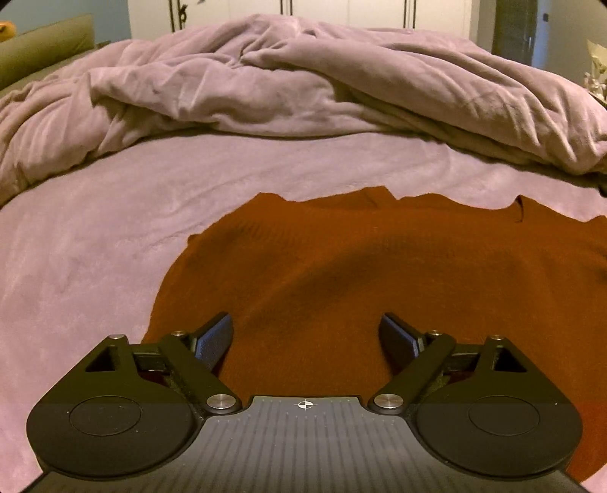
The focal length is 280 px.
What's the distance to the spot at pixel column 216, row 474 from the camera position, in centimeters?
3.8 centimeters.
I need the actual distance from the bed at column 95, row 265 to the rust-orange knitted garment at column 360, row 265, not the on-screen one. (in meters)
0.232 meters or so.
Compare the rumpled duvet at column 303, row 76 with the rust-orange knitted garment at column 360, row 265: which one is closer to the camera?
The rust-orange knitted garment sits closer.
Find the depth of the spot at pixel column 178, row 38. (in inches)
Around 21.7 inches.
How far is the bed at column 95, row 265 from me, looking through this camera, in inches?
Maybe 8.3 inches.
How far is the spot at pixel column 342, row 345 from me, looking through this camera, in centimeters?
Somewhere near 13.7 centimeters.
